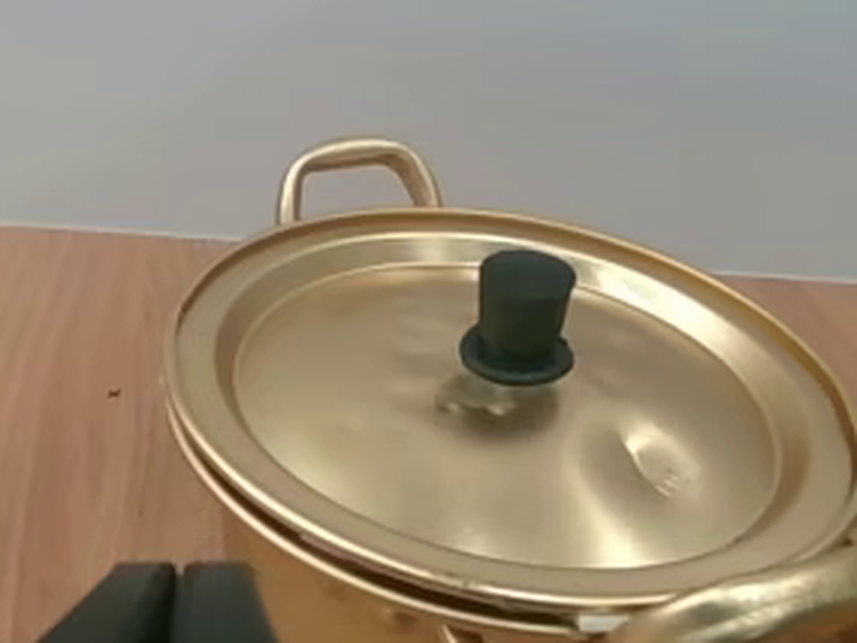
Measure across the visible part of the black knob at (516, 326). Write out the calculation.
True size ≈ 3.1 cm
Opposite edges: (514, 385), (519, 252)
Size in the image = √((519 - 514)² + (385 - 252)²) = 133 px
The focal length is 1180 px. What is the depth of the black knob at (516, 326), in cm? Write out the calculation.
Distance = focal length · true size / size in the image = 1180 · 3.1 / 133 = 27.5 cm
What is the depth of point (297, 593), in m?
0.25
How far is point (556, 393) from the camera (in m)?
0.28
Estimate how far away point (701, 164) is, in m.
0.48
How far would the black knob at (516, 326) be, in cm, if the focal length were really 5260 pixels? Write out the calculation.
Distance = focal length · true size / size in the image = 5260 · 3.1 / 133 = 122.6 cm
